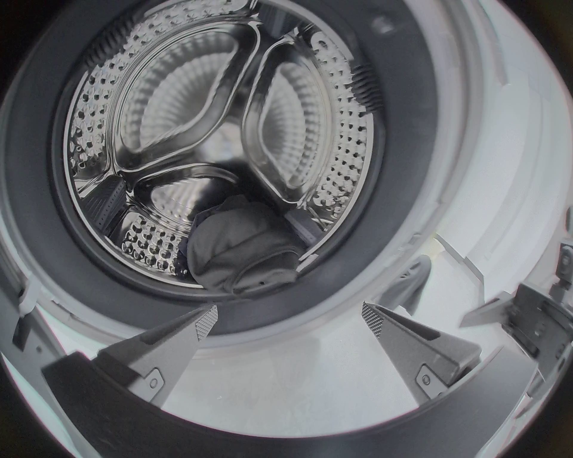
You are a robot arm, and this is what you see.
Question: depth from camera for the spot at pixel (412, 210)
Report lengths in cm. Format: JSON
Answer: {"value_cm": 10.2}

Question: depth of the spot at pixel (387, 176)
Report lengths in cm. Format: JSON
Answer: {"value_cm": 11.9}

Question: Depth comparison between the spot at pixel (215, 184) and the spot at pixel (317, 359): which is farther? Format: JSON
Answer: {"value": "spot at pixel (317, 359)"}

